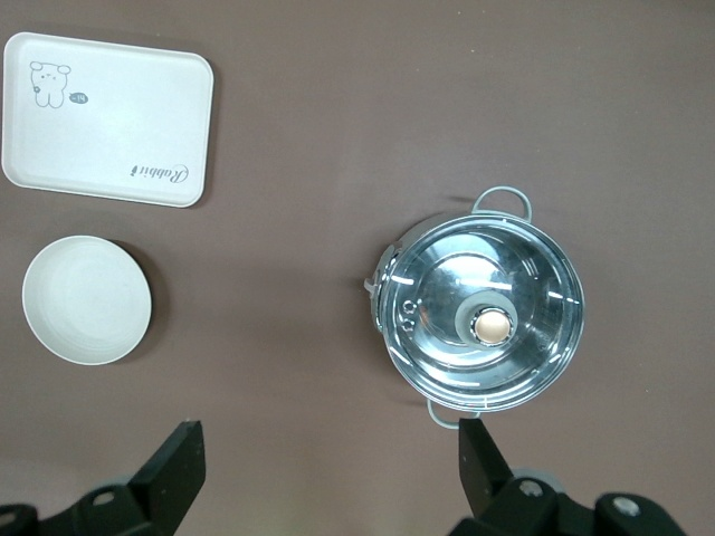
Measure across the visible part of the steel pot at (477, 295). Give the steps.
Actual span ≈ 24.0 cm
Endpoints: (390, 353), (570, 263)
Span in pixels = √((570 − 390)² + (353 − 263)²) = 201 px
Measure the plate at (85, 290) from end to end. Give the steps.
Actual span ≈ 19.8 cm
Endpoints: (87, 236), (87, 364)
Span in pixels = 364 − 236 = 128 px
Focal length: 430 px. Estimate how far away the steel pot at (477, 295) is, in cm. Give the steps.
Distance = focal length × actual span / span in pixels = 430 × 24.0 / 201 = 51.3 cm
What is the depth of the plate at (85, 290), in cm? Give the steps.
Distance = focal length × actual span / span in pixels = 430 × 19.8 / 128 = 66.5 cm
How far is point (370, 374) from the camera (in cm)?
66.3
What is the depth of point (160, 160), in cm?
63.9
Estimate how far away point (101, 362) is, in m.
0.66
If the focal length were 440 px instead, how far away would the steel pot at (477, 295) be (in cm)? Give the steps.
Distance = focal length × actual span / span in pixels = 440 × 24.0 / 201 = 52.5 cm
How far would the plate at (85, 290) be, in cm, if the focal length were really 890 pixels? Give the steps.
Distance = focal length × actual span / span in pixels = 890 × 19.8 / 128 = 137.7 cm
